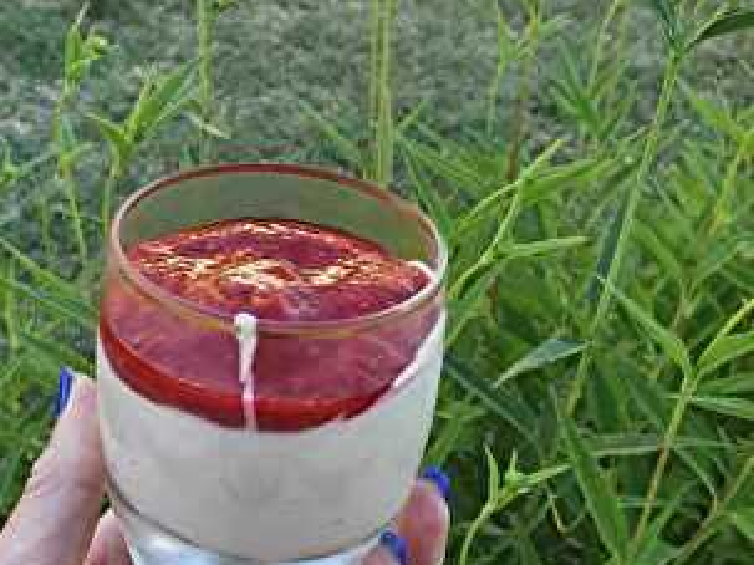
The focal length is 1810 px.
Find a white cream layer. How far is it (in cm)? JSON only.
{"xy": [269, 469], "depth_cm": 39.8}
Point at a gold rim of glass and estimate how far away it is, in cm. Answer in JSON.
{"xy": [269, 324], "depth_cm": 38.4}
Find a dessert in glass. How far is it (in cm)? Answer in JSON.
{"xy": [267, 379], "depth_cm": 38.8}
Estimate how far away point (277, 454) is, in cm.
39.5
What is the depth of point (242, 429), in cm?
39.3
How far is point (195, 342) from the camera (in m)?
0.393
